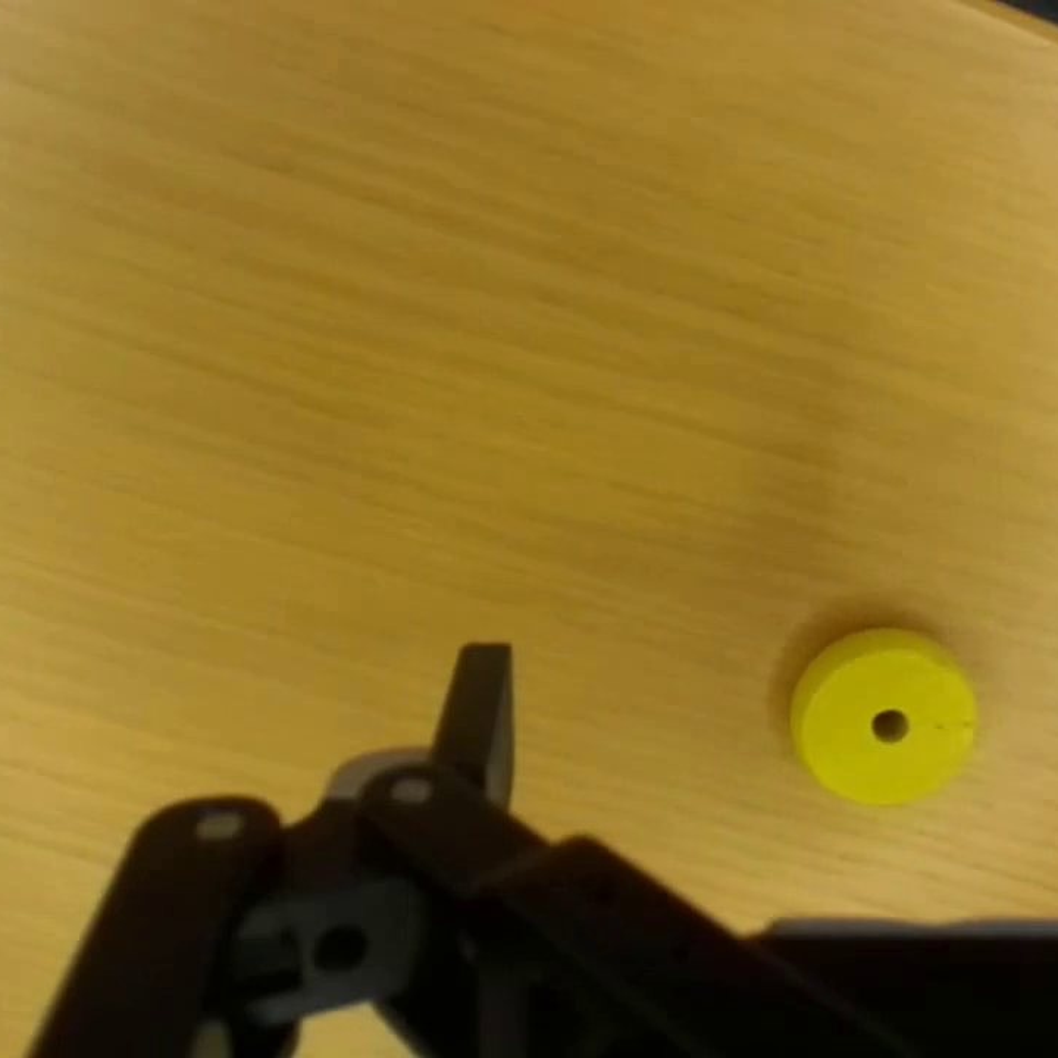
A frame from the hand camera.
How wide does the hand have to open to take the yellow block seen at (877, 758) (centimetres)? Round it. Reply in plain English.
That'd be about 4cm.

Estimate the distance between the camera and the yellow block seen at (877, 758). Measure in centimetres. Round it. Reply in plain English.
That's 22cm.

